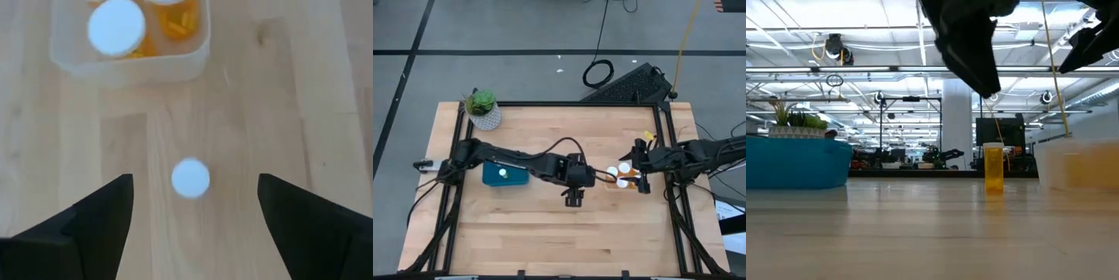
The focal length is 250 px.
The along-axis distance from the fingertips to the lone bottle at <191, 178> works out to 0.05 m.
